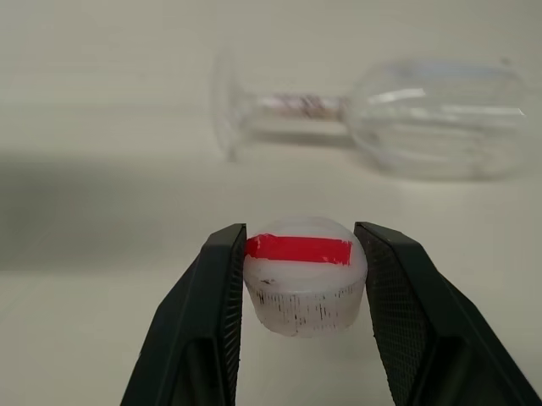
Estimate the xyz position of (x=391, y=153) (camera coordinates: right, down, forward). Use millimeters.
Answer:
(82, -33, 218)

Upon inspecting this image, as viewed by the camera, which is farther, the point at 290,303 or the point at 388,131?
the point at 388,131

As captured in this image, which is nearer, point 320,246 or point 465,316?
point 465,316

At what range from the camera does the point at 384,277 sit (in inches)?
3.08

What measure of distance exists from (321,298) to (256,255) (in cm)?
2.0

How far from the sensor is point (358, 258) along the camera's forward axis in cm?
8.4

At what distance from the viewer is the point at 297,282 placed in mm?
79

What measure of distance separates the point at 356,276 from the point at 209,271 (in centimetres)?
3.5

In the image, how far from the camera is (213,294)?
64mm

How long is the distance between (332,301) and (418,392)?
24 mm

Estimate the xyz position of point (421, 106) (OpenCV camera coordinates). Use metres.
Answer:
(0.090, -0.057, 0.192)

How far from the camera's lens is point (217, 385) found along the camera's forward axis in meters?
0.063

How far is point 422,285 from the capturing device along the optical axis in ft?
0.213

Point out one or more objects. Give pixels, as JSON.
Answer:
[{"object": "fallen wine glass", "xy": [381, 114]}]

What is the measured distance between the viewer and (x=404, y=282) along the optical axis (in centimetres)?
6.7

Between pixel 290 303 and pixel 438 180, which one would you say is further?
pixel 438 180

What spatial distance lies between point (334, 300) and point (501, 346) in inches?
1.30

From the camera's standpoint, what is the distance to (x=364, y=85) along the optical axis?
211 millimetres
